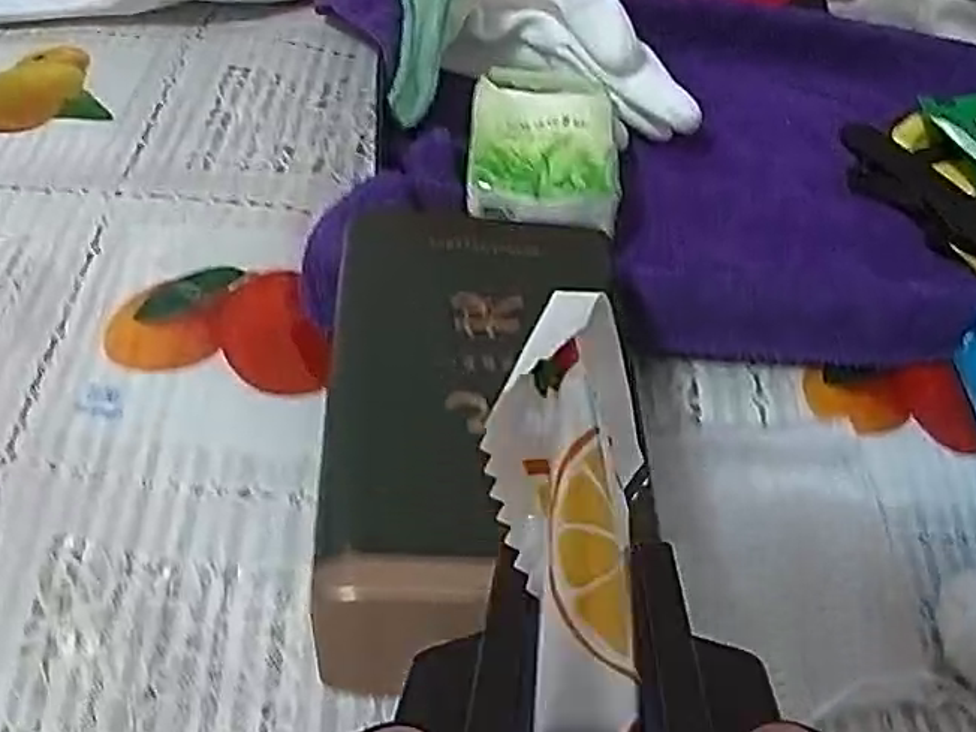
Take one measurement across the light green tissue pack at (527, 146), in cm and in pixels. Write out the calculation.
Real size ≈ 5.6 cm
Endpoints: (469, 140), (616, 157)
Size in pixels = √((616 − 469)² + (157 − 140)²) = 148 px
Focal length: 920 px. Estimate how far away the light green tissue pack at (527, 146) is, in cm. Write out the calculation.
Depth = focal length × real size ÷ size in pixels = 920 × 5.6 ÷ 148 = 34.8 cm
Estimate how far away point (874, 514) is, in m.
0.298
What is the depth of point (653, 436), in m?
0.302
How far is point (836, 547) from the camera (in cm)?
28.5
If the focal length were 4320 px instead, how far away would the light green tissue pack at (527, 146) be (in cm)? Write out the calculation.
Depth = focal length × real size ÷ size in pixels = 4320 × 5.6 ÷ 148 = 163.5 cm
